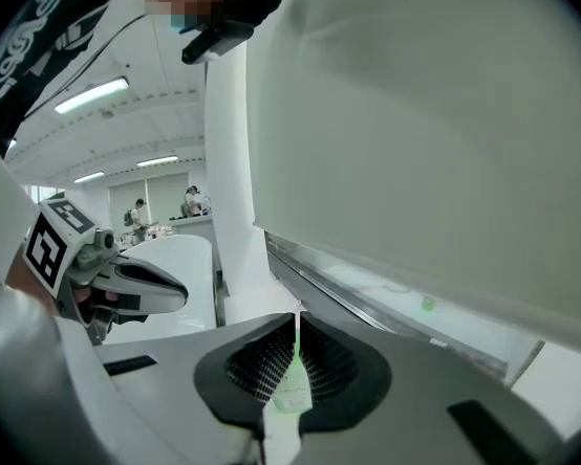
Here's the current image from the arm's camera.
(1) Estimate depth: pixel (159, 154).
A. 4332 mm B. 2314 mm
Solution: A
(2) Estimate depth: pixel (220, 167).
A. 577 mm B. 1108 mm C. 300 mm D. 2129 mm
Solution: A
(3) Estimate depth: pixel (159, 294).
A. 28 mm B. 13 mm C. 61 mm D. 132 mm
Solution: D
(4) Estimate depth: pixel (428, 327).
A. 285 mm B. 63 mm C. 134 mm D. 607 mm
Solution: A
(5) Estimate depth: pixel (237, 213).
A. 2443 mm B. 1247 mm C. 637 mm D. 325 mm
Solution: C
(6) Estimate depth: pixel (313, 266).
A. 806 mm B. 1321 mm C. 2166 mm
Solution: A
